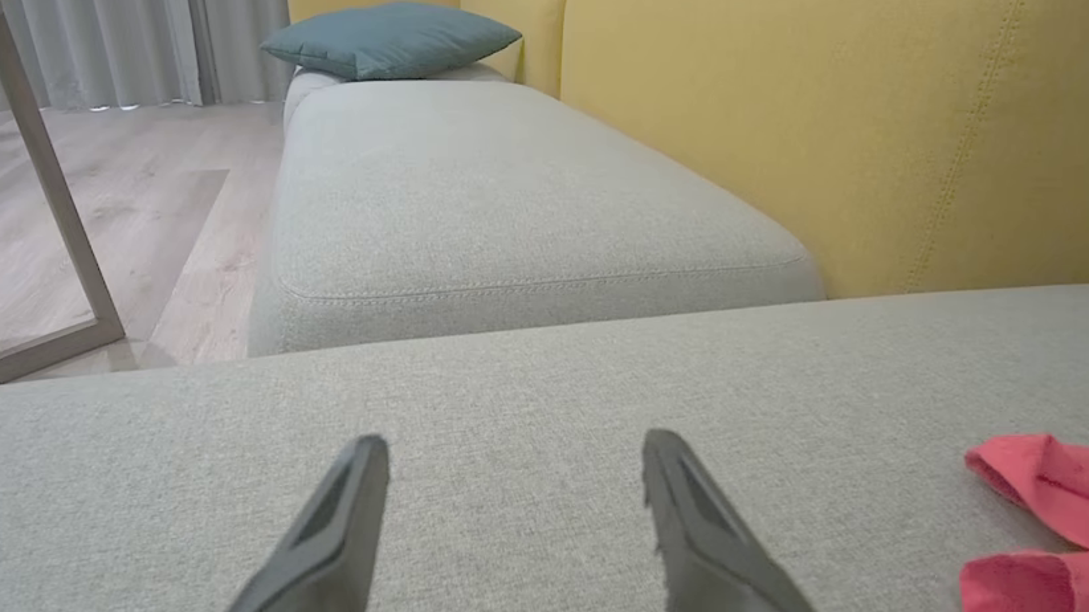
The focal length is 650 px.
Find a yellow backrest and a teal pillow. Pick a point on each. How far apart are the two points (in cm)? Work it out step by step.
Yellow backrest: at (926, 61), depth ≈ 56.1 cm
Teal pillow: at (390, 41), depth ≈ 147.5 cm
Offset in the image plane ≈ 83.0 cm
Depth offset = 147.5 - 56.1 = 91.4 cm
Straight-line distance = √(offset in the image plane² + depth offset²) = √(83.0² + 91.4²) = 123.5 cm
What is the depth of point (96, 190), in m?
1.934
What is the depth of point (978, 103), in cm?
53.8
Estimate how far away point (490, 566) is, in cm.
23.2
